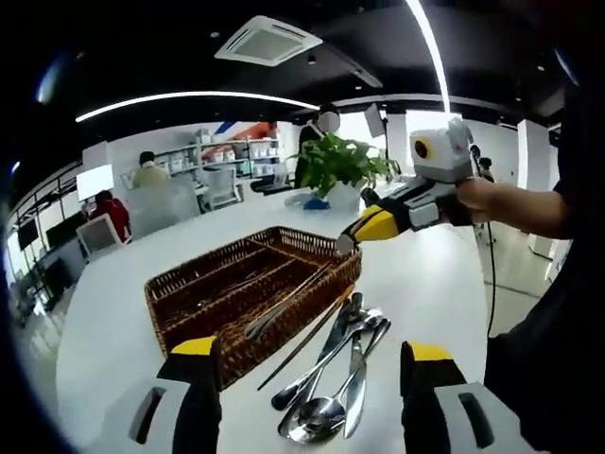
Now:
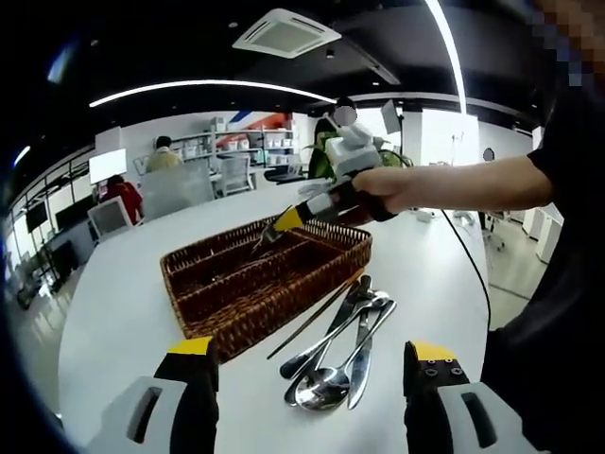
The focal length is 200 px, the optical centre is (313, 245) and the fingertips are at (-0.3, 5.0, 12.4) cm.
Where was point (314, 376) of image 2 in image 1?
[306, 411]
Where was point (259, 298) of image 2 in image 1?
[246, 324]
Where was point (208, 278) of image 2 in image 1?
[194, 304]
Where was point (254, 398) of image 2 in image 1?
[248, 430]
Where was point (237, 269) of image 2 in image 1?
[222, 293]
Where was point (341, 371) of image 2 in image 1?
[335, 400]
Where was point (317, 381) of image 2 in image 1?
[309, 416]
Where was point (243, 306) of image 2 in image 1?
[230, 334]
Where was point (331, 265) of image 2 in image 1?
[319, 286]
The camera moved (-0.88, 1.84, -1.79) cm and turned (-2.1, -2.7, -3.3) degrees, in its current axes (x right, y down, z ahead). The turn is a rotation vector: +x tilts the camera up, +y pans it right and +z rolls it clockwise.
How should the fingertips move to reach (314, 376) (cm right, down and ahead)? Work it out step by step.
In image 1: (306, 411)
Lens distortion: too large to triangulate
Depth ~ 15.0 cm
Right of the camera ~ 0.1 cm
Down from the camera ~ 11.7 cm
From the fingertips = (right, down, depth) - fingertips = (0.1, 11.7, 15.0) - (-0.3, 5.0, 12.4) = (0.4, 6.7, 2.6) cm
Between the fingers? no
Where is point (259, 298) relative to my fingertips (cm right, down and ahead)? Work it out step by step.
In image 1: (246, 324)
Lens distortion: too large to triangulate
Depth ~ 28.0 cm
Right of the camera ~ -8.0 cm
Down from the camera ~ 7.9 cm
From the fingertips = (right, down, depth) - fingertips = (-8.0, 7.9, 28.0) - (-0.3, 5.0, 12.4) = (-7.7, 2.9, 15.6) cm
Between the fingers? no
